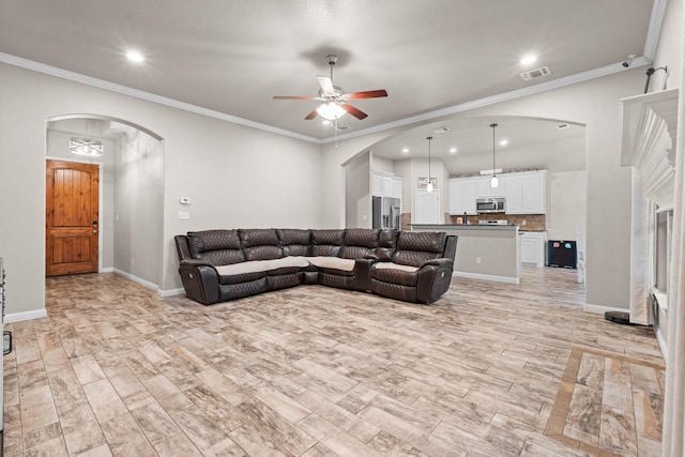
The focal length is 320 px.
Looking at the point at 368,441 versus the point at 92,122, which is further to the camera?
the point at 92,122

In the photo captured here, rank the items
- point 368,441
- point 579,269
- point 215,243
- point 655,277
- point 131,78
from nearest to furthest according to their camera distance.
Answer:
1. point 368,441
2. point 655,277
3. point 131,78
4. point 215,243
5. point 579,269

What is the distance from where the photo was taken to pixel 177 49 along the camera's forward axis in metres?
3.32

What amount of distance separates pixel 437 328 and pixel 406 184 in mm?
6250

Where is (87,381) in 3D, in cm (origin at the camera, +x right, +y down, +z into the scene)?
(-179, 107, 222)

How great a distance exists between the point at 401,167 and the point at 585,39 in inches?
241

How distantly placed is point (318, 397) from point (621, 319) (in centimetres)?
351

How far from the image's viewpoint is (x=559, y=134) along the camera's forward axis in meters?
6.41

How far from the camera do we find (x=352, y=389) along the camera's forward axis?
2.13 meters

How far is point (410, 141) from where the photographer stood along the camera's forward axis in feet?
23.6

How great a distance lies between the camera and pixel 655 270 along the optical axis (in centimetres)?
315

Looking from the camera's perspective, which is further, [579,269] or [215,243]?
[579,269]

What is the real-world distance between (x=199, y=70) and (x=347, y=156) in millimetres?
3339

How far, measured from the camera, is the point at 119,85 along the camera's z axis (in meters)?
4.14

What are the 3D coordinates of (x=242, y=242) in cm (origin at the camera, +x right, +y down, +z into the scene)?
(-166, 23, 525)

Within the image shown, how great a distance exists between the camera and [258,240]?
5.45 m

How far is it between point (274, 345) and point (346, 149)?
4631 millimetres

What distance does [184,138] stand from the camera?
4871 millimetres

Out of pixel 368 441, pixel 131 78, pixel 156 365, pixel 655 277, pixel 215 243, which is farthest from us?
pixel 215 243

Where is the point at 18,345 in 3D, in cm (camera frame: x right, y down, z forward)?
(-288, 104, 282)

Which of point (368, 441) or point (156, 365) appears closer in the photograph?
point (368, 441)

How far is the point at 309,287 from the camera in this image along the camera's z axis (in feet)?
17.3

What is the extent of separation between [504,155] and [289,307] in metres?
6.78
